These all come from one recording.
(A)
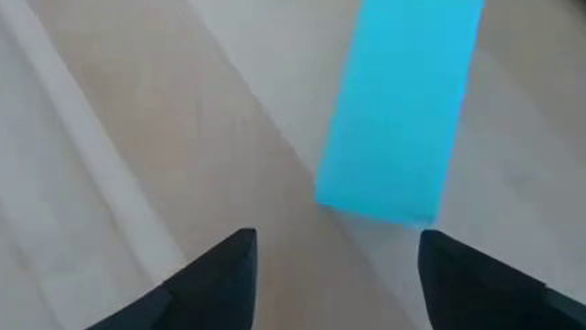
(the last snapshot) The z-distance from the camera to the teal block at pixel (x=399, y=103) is 10.8 cm.
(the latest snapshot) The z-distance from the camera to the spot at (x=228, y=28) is 14.7 cm.
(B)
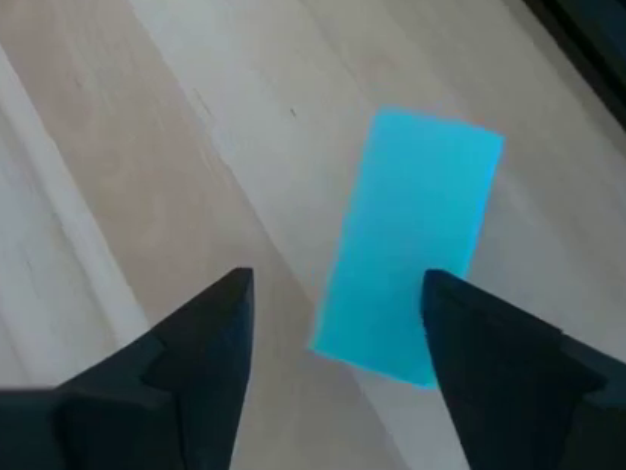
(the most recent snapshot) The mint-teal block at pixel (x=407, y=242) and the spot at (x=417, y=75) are 5.5 cm apart.
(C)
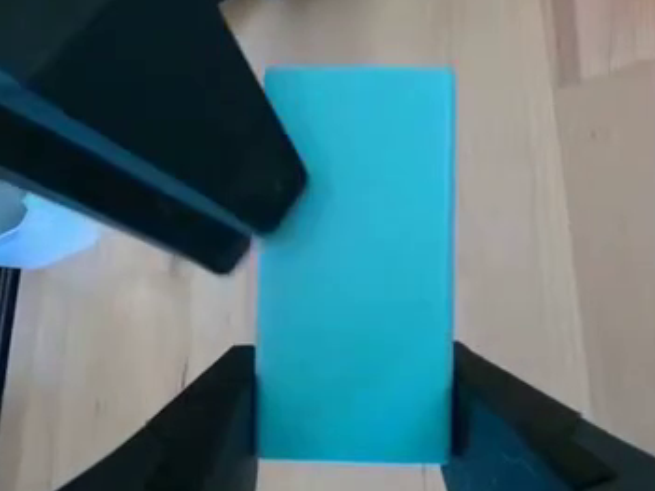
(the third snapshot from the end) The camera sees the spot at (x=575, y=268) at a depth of 12.4 cm.
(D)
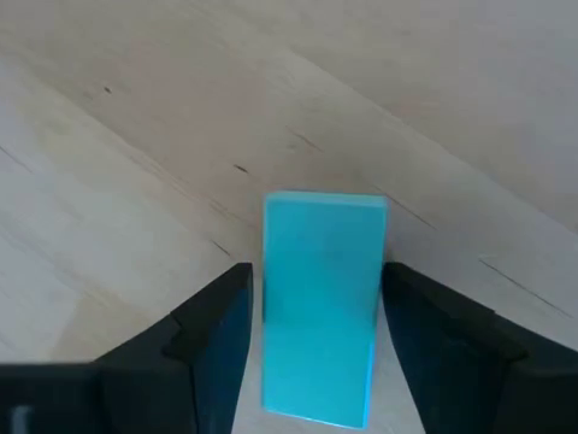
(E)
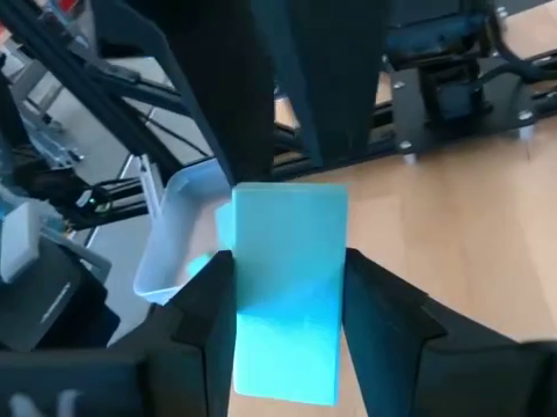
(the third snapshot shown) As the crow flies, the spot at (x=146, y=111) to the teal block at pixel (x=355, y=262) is 3.8 cm.
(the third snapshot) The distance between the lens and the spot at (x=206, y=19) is 8.5 cm.
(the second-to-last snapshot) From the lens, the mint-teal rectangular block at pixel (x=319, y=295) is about 9.7 cm away.
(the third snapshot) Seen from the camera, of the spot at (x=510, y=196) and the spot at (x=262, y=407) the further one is the spot at (x=510, y=196).
